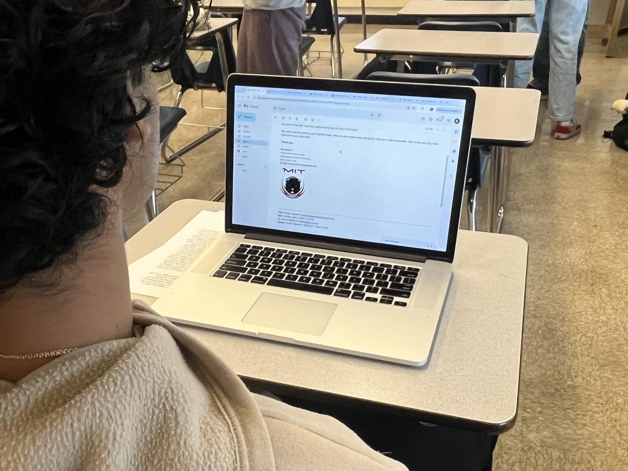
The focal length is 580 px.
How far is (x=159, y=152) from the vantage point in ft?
1.76

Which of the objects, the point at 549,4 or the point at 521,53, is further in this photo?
the point at 549,4

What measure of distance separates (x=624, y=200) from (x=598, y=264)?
0.61 metres

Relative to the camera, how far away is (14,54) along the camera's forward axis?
33cm

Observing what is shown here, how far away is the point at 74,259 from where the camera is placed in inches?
16.7

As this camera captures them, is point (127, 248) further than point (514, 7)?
No

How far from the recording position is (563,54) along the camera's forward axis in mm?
3122

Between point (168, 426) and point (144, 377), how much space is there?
0.04 m

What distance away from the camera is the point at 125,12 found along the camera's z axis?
373mm

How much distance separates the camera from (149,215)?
2.40m

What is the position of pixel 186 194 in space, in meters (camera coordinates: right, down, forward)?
(-0.63, -0.20, 2.89)

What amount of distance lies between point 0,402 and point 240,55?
8.73 feet

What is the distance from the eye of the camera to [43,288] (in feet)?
1.36

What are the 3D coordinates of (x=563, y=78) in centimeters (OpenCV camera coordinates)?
(137, -86, 316)

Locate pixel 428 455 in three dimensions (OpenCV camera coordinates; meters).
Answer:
(0.21, 0.40, 1.05)

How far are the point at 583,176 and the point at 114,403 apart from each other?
9.41ft

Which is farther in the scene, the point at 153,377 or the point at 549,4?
the point at 549,4

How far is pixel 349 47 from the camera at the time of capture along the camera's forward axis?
221 inches

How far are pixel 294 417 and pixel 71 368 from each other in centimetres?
21

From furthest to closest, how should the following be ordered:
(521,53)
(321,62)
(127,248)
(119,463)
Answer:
(321,62) > (521,53) > (127,248) > (119,463)

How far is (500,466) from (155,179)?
1.27 meters

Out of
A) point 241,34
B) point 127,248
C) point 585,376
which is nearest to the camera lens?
point 127,248

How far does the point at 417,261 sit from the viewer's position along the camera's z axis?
0.95m
